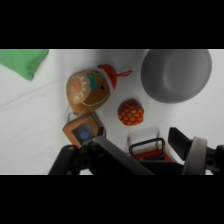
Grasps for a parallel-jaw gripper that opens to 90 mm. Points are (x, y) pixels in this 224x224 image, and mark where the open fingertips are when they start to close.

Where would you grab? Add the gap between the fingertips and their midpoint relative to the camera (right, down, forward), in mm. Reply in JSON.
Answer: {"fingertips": [[117, 122], [143, 102]], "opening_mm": 90, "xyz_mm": [49, -3, 334]}

